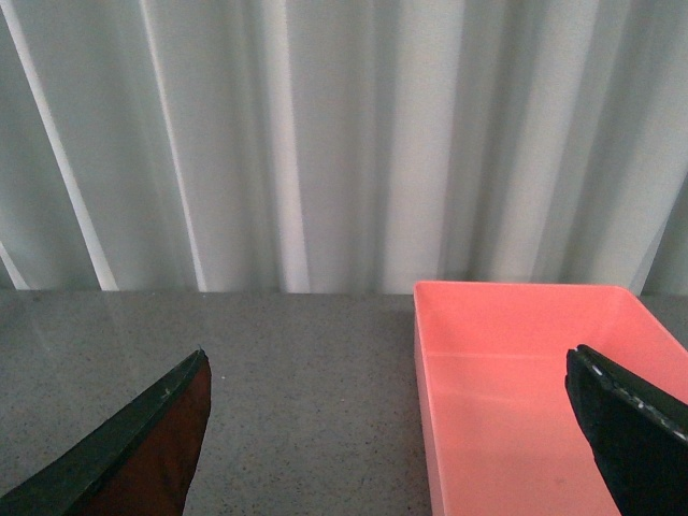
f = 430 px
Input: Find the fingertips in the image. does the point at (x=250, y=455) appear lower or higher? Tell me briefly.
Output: In the image, the point at (x=250, y=455) appears lower than the fingertips.
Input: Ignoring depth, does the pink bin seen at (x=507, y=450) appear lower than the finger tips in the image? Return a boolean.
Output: True.
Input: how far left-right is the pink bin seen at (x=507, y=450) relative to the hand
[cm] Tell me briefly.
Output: 15.2 cm right, more or less.
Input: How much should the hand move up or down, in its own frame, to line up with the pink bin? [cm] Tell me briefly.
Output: Roughly 29.9 cm down.
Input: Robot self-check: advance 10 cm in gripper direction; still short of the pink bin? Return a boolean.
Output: true
